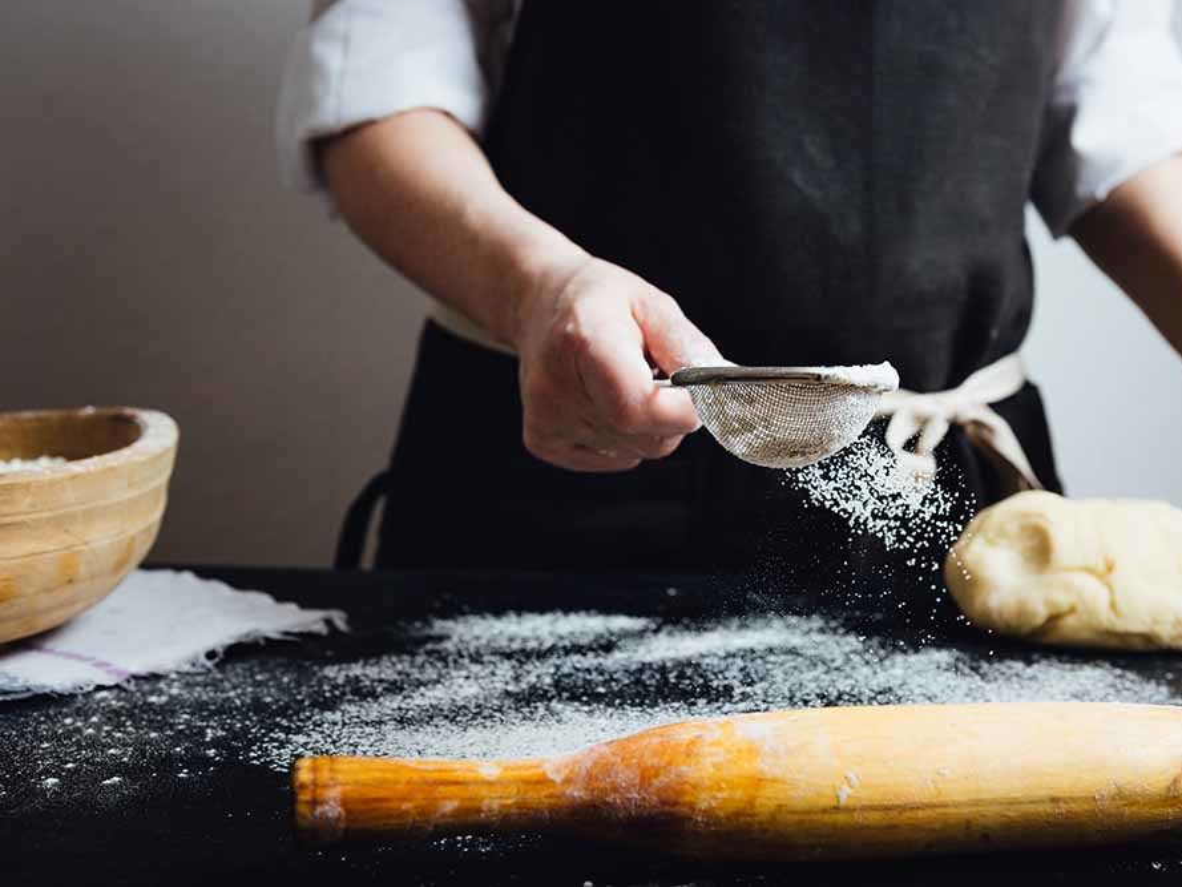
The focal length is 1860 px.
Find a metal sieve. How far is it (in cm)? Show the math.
Position in the image: (781, 408)
Edge pixels: (661, 380), (872, 414)
Size in pixels = sqrt((872 - 661)^2 + (414 - 380)^2) = 214 px
Actual size ≈ 10.2 cm
Distance from the camera = focal length * actual size / size in pixels = 1860 * 10.2 / 214 = 88.7 cm
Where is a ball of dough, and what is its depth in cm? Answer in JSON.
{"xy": [1092, 572], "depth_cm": 101.7}
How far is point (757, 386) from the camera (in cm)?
86.0
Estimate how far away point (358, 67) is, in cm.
113.4
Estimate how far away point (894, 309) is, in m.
1.178
